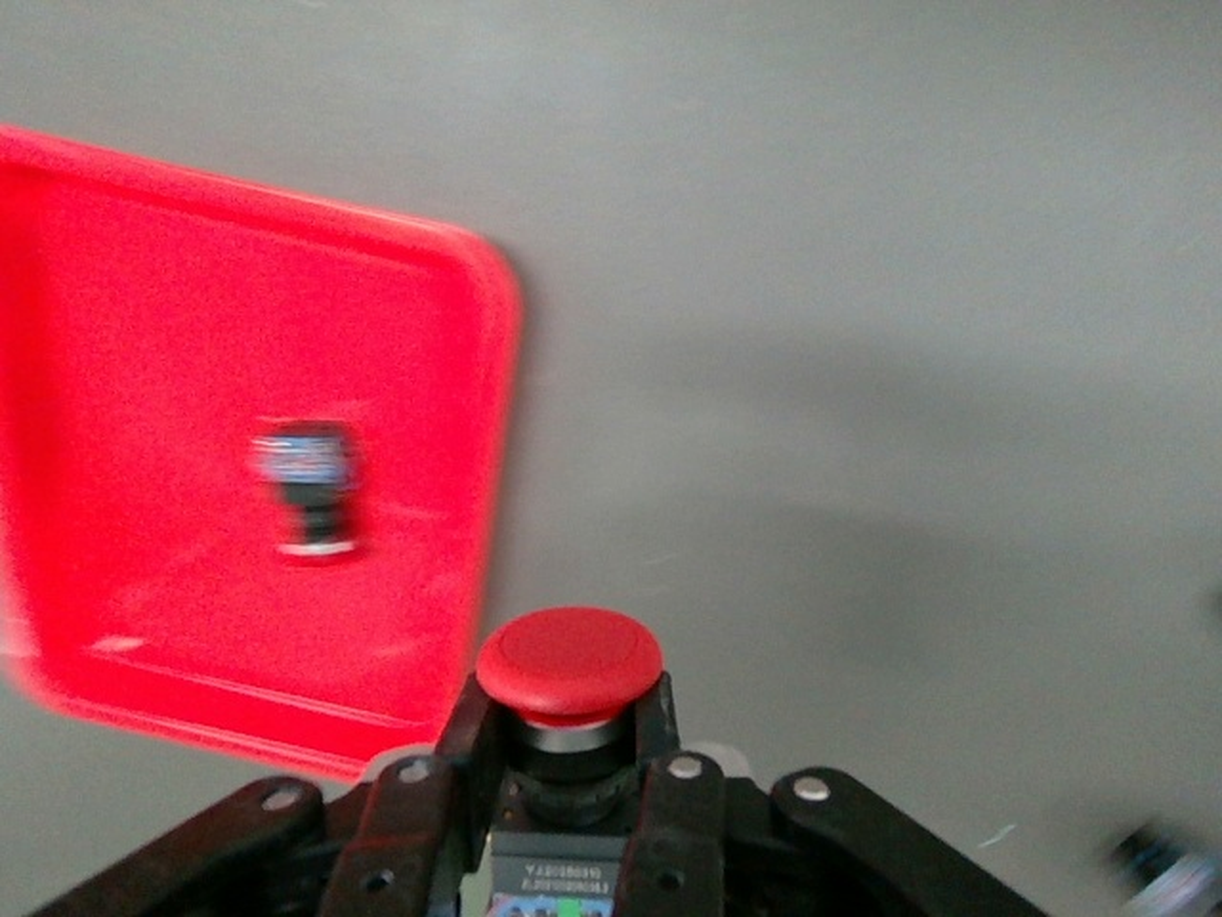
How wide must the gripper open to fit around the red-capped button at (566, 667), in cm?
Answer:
3.9 cm
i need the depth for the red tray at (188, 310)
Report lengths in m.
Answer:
0.370 m
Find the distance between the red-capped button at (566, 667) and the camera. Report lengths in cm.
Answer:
15.3 cm
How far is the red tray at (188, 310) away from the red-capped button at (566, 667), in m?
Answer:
0.321 m
